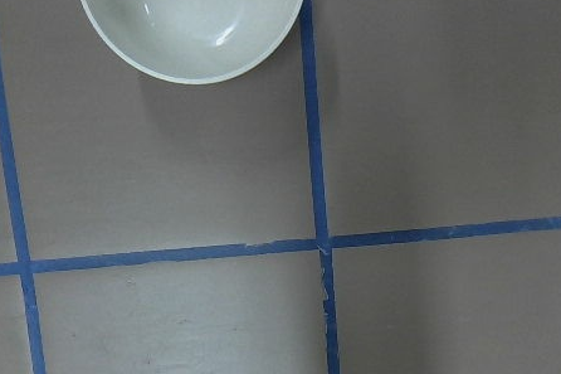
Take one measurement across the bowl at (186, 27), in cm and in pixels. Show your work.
Physical size ≈ 13.0 cm
Edges: (94, 27), (291, 27)
Apparent size = 291 - 94 = 197 px
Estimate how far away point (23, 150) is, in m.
0.455
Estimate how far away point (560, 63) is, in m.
0.461
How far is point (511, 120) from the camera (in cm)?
46.6
